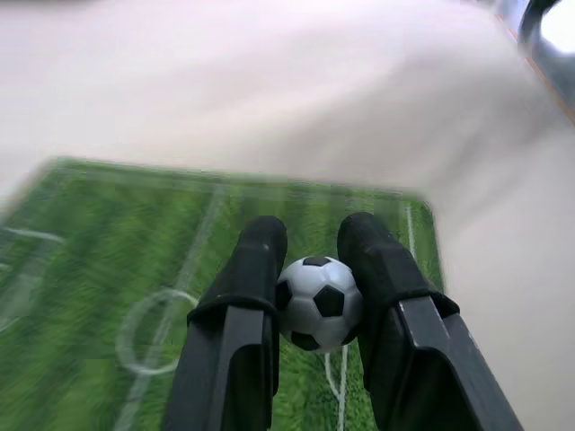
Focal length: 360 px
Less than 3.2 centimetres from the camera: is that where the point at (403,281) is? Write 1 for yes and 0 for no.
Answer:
0
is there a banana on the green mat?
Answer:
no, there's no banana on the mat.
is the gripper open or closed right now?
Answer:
it's closed around a small soccer ball.
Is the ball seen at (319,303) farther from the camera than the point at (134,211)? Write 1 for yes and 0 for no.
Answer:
0
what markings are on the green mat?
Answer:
it has white lines and a circle like a soccer field.
